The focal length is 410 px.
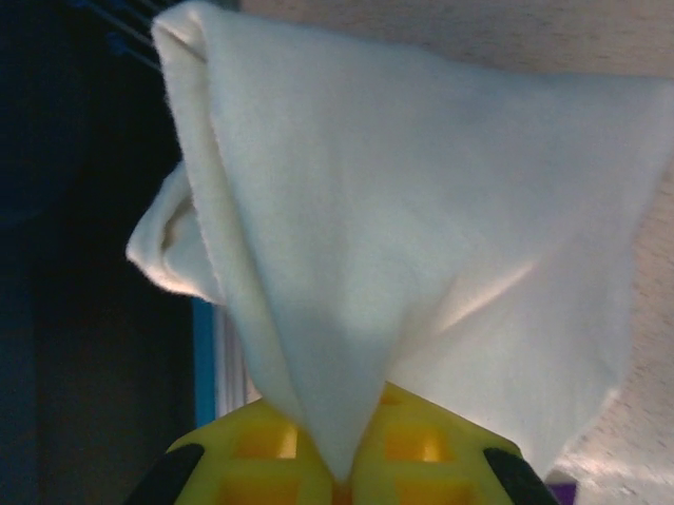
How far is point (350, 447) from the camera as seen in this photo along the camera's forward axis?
0.063 m

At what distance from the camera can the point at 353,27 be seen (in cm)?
36.9

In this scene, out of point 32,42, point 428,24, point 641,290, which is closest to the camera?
point 32,42

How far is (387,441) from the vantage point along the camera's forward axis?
0.225 feet

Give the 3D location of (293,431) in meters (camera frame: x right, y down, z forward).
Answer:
(-0.007, 0.031, 0.071)

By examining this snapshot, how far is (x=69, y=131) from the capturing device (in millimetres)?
297

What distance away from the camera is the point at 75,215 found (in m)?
0.301

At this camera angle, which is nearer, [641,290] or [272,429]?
[272,429]

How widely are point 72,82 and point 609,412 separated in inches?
18.93

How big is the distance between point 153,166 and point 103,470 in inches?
10.18

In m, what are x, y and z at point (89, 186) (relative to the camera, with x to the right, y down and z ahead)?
(-0.191, -0.051, 0.312)

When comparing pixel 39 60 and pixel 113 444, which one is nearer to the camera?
pixel 39 60

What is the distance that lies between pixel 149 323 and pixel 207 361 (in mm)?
83

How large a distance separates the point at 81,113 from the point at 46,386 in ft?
0.654

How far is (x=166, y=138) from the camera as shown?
393 mm

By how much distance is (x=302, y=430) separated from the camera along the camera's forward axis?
7.0 cm

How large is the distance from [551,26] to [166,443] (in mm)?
495

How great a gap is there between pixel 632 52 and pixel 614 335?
8.52 inches

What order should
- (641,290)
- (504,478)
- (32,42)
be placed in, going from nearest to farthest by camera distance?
(504,478)
(32,42)
(641,290)

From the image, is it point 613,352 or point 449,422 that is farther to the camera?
point 613,352

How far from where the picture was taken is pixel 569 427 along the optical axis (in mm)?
318

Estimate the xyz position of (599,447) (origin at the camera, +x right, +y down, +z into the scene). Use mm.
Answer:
(208, 155, 322)

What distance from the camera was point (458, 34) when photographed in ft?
1.128
